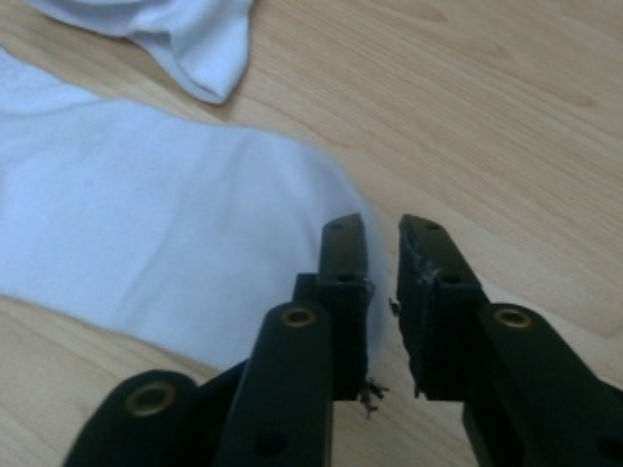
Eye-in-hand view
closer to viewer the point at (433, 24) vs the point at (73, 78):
The point at (73, 78)
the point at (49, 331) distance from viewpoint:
0.14 meters
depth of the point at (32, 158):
0.16 meters
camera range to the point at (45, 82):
0.17 meters
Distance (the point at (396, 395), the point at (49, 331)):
0.11 meters
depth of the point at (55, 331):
0.14 meters
